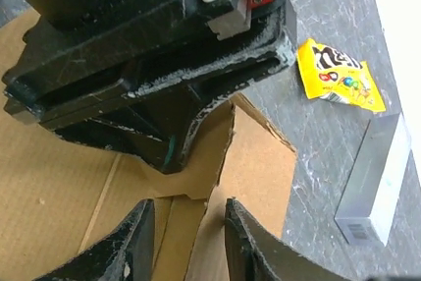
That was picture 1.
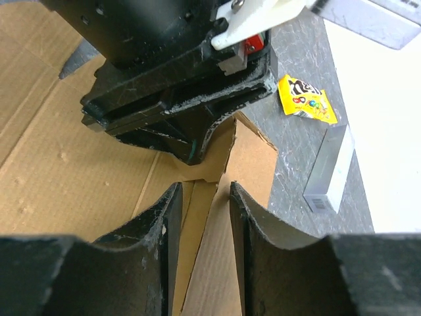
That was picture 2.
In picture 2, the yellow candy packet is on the right.
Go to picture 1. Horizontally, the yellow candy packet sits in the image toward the right.
